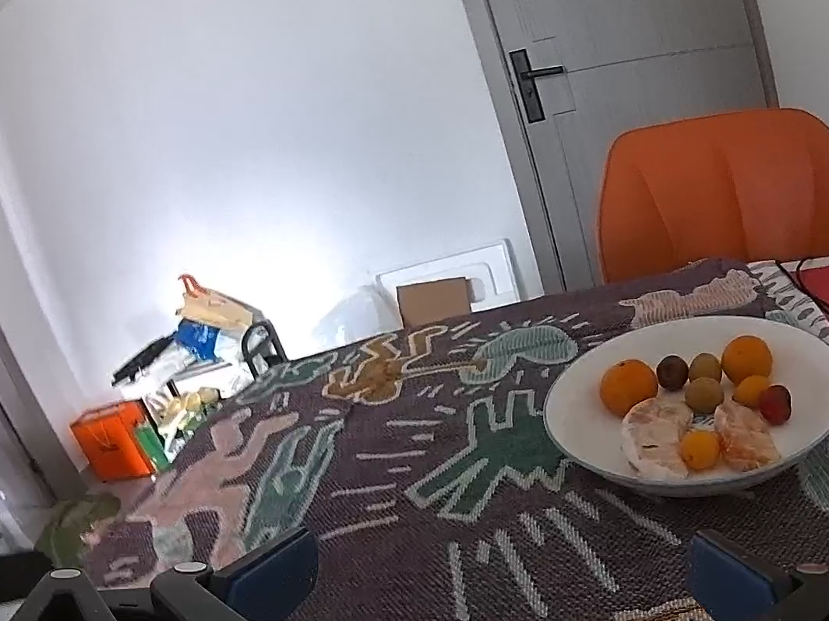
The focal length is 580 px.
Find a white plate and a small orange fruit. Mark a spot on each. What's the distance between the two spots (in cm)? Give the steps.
White plate: pixel (582, 425), depth ≈ 39.1 cm
Small orange fruit: pixel (629, 383), depth ≈ 40.5 cm
Gap across the image ≈ 4.6 cm
Depth gap = 40.5 - 39.1 = 1.4 cm
Total distance = √(gap across the image² + depth gap²) = √(4.6² + 1.4²) = 4.8 cm
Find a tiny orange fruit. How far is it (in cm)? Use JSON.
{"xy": [699, 446], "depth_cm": 33.3}
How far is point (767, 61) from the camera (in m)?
1.452
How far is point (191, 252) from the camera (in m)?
1.937
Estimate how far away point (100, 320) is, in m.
2.100
